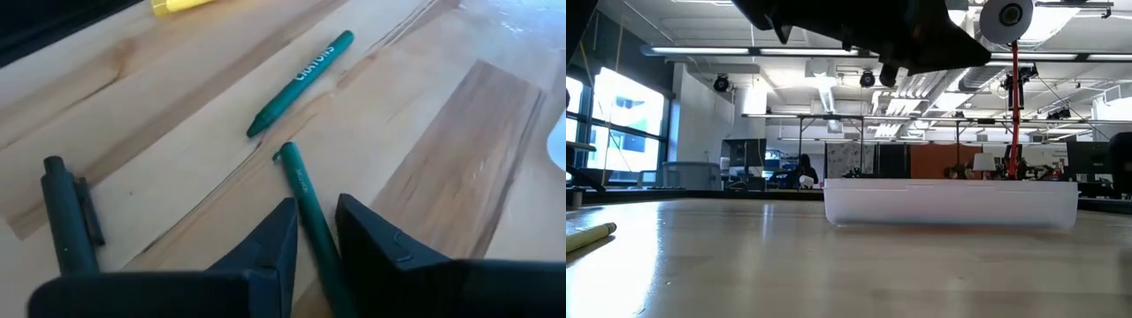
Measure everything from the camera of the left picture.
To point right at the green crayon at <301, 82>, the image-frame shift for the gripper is up.
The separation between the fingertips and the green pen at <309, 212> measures 1.4 cm.
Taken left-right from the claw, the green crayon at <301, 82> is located 0.5 cm left.
